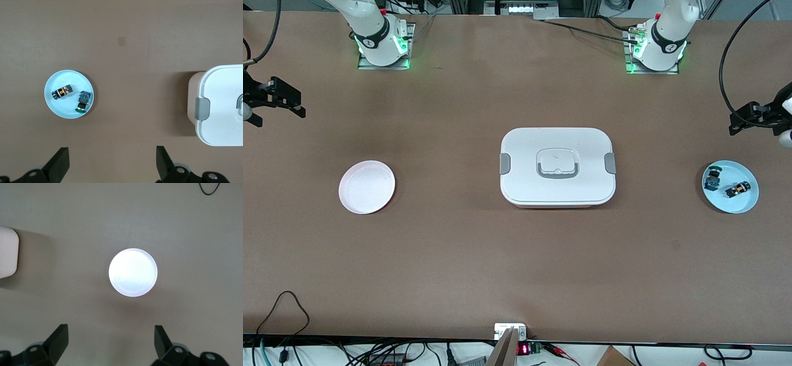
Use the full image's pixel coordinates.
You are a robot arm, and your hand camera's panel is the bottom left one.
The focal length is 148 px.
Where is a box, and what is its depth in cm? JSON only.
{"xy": [7, 252], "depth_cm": 53.6}
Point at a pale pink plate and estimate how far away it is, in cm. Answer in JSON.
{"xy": [132, 272], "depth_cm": 57.6}
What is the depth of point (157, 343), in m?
0.14
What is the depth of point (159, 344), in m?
0.13
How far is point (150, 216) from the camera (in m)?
0.54
